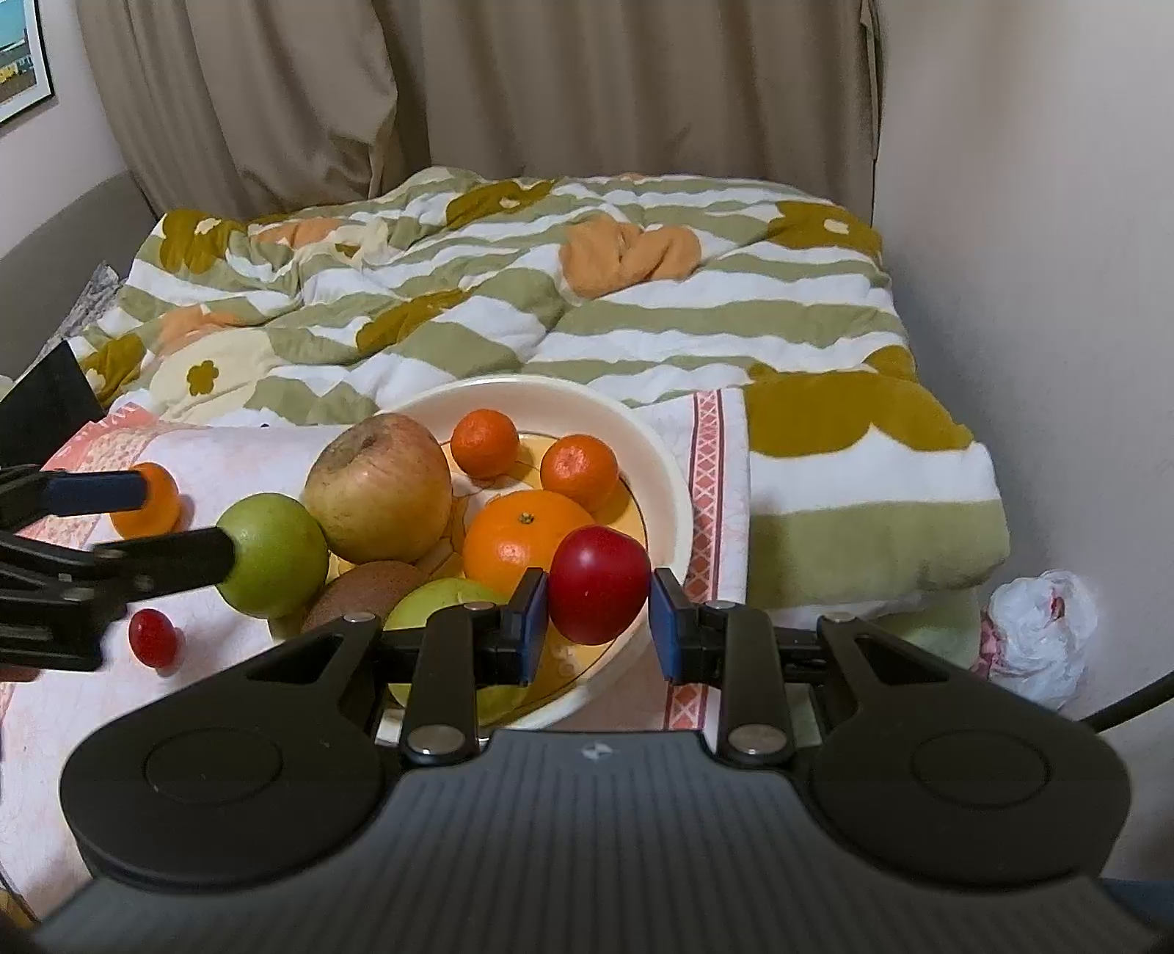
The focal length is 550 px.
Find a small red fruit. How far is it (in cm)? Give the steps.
Location: (601, 571)
Endpoints: (583, 644), (612, 529)
Apparent span = √((612 - 583)² + (644 - 529)²) = 119 px
Real span ≈ 3.1 cm
Distance = focal length · real span / apparent span = 550 · 3.1 / 119 = 14.3 cm
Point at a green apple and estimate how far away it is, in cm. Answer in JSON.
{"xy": [283, 558], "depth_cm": 18.4}
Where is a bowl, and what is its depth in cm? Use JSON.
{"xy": [650, 508], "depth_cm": 25.0}
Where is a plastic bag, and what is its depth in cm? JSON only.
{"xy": [1041, 621], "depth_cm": 41.6}
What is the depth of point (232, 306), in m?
0.867
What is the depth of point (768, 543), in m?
0.390
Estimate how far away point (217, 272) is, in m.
0.908
